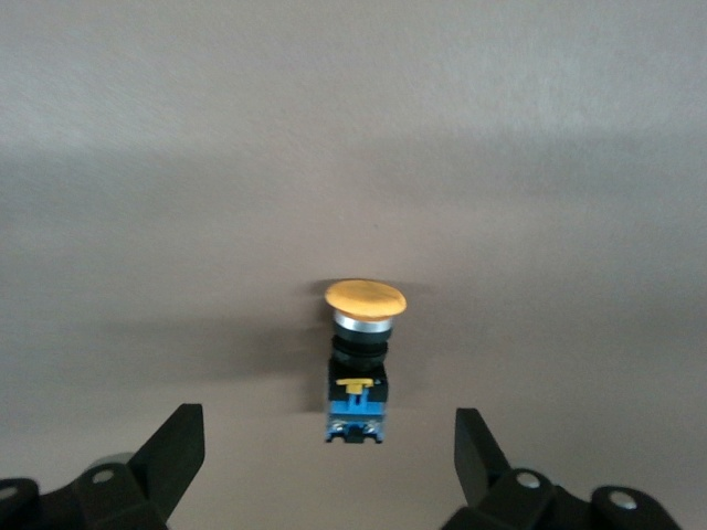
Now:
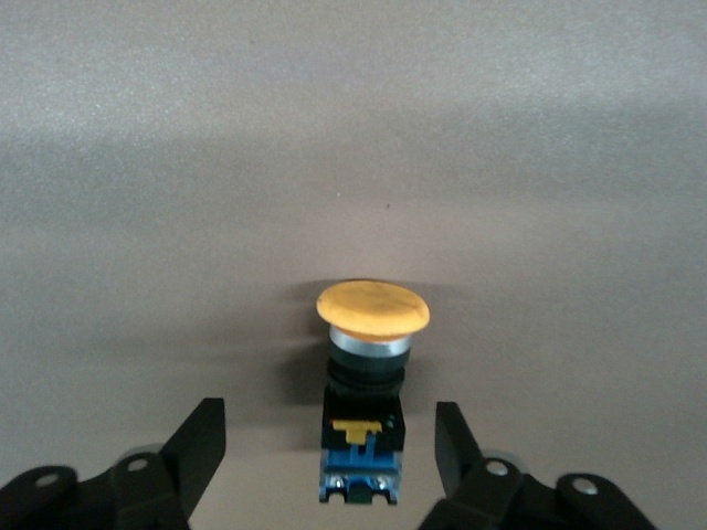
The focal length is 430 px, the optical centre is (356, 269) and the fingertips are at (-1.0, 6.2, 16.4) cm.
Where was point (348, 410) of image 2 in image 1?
[348, 372]
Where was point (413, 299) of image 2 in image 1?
[394, 293]
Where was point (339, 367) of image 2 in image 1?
[342, 340]
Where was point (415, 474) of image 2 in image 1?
[396, 420]
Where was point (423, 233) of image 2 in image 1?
[403, 246]
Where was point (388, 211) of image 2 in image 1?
[375, 230]
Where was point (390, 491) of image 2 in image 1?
[377, 434]
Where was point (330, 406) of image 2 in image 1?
[334, 370]
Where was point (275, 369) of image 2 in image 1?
[287, 345]
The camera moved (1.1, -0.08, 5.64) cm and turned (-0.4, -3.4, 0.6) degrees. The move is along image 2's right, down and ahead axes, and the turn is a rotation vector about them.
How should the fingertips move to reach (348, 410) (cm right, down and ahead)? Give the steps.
Same point in image 1: (348, 372)
Lens distortion: small
Without the rotation = (348, 372) rotated by (0.4, 3.4, -0.6) degrees = (375, 369)
Shift in y = 369 - 410 = -41 px
Pixels from centre = 369 - 269 = 100 px
Depth = (focal length × move down - pixels from centre × move ahead) / shift = (430 × (-0.08) - 100 × 5.64) / (-41) = (-34.4 - 564) / (-41) = -598.4 / (-41) = 14.6 cm
Right of the camera = (x - centre x) × depth / focal length = (348 - 356) × 14.6 / 430 = -0.3 cm
Down from the camera = (y - centre y) × depth / focal length = (410 - 269) × 14.6 / 430 = 4.8 cm
From the fingertips = (right, down, depth) - fingertips = (-0.3, 4.8, 14.6) - (-1.0, 6.2, 16.4) = (0.7, -1.4, -1.8) cm
If I closed now, would that point be between the fingertips? maybe
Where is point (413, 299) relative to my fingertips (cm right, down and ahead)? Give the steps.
Same point in image 1: (394, 293)
Lens distortion: small
Without the rotation = (394, 293) rotated by (0.4, 3.4, -0.6) degrees = (420, 290)
Shift in y = 290 - 299 = -9 px, too small to triangulate
Depth ≈ 14.8 cm
Right of the camera = (x - centre x) × depth / focal length = (413 - 356) × 14.8 / 430 = 2.0 cm
Down from the camera = (y - centre y) × depth / focal length = (299 - 269) × 14.8 / 430 = 1.0 cm
From the fingertips = (right, down, depth) - fingertips = (2.0, 1.0, 14.8) - (-1.0, 6.2, 16.4) = (3.0, -5.2, -1.6) cm
If I closed now, would that point be between the fingertips? no
